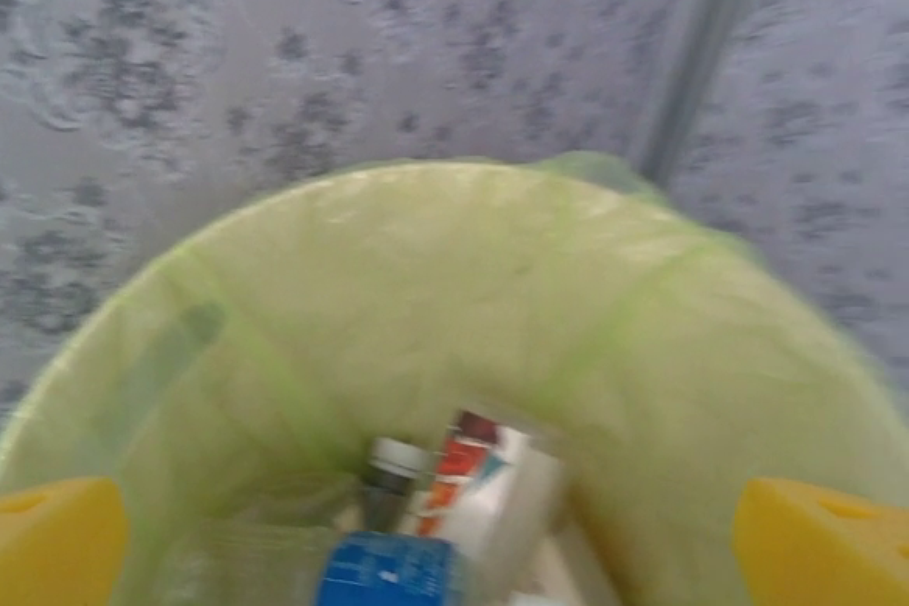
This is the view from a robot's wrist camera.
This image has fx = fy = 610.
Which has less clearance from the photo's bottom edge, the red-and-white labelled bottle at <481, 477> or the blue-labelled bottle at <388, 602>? The blue-labelled bottle.
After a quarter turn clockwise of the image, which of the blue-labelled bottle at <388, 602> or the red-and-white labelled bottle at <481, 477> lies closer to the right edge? The red-and-white labelled bottle.
